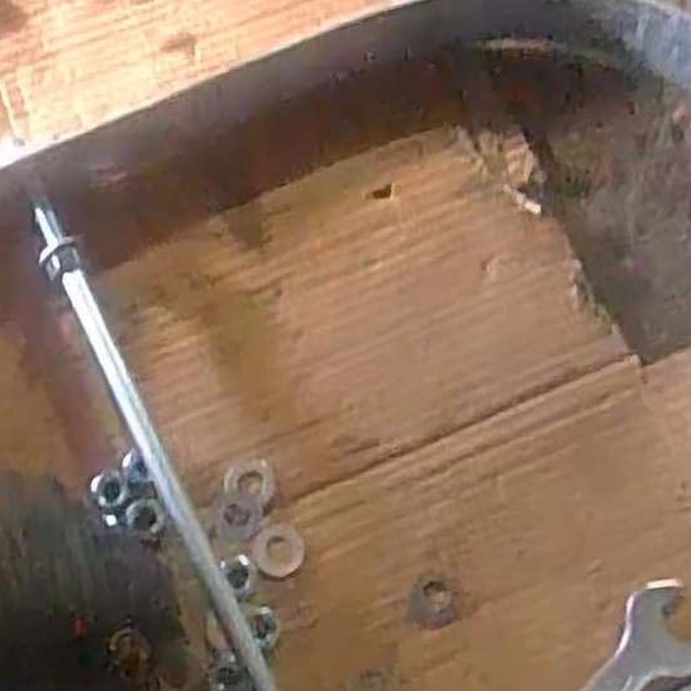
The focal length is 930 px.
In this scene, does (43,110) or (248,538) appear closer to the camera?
(248,538)

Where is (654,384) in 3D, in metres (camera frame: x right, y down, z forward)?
(0.161, 0.020, 0.485)

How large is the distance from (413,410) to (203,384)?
10.9 centimetres

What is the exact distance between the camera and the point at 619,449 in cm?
47.5

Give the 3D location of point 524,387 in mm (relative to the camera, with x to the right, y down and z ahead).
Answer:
(93, 22, 482)

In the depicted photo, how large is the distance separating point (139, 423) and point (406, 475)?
0.14 meters

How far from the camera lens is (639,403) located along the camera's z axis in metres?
0.48

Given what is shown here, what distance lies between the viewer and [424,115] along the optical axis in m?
0.52

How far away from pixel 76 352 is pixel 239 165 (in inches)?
5.27

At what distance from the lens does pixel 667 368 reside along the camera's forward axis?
0.49 meters

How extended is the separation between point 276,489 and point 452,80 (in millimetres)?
249

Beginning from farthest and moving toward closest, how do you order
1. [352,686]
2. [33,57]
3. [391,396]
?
[33,57] > [391,396] > [352,686]

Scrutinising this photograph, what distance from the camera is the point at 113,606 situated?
1.425 feet

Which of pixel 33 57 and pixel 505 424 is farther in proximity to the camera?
pixel 33 57

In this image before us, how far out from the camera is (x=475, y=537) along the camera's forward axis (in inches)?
18.16

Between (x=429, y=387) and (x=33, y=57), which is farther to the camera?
(x=33, y=57)

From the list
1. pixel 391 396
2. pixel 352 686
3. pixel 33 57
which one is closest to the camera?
pixel 352 686

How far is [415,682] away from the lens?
438 millimetres

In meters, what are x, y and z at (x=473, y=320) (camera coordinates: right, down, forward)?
(0.068, -0.013, 0.492)

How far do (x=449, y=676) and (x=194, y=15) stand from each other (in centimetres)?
39.4

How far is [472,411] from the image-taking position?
478mm

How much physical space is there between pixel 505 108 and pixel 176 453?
0.876ft

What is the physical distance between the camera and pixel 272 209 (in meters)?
0.50
